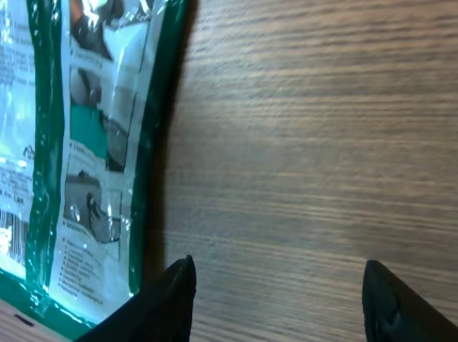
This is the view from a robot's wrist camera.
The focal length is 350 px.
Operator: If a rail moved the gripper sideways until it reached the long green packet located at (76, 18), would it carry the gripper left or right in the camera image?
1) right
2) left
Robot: 2
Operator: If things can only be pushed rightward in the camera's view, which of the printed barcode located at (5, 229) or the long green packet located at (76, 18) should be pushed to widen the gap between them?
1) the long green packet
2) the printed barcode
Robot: 1
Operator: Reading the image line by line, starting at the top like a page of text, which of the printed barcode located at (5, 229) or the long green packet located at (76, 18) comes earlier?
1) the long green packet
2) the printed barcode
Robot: 1
